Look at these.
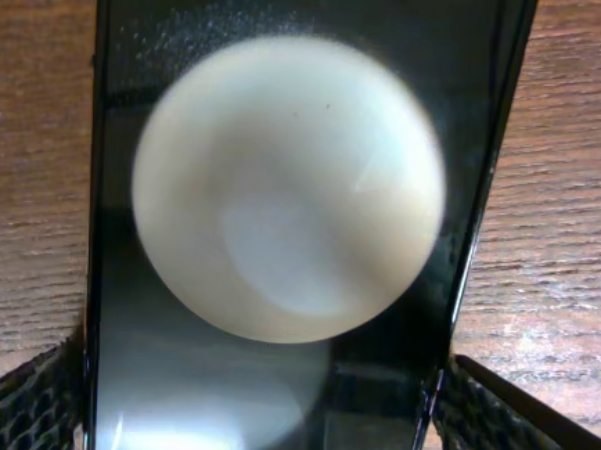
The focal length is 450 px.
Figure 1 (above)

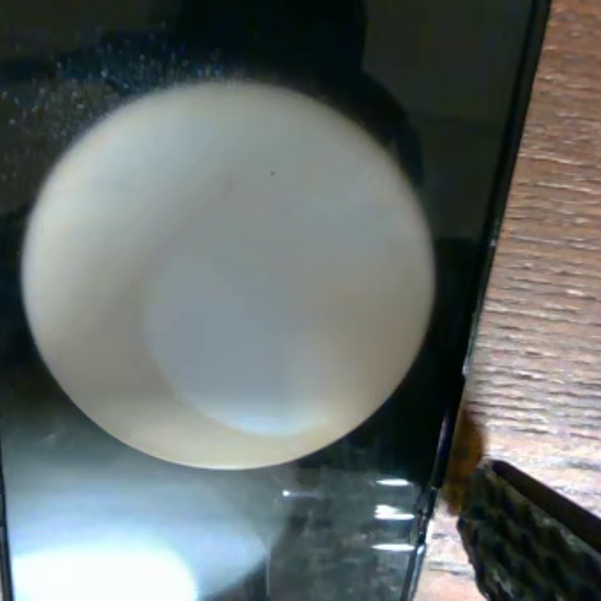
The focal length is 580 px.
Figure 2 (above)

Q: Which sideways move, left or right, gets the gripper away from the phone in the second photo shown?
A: left
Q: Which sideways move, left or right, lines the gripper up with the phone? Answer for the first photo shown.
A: left
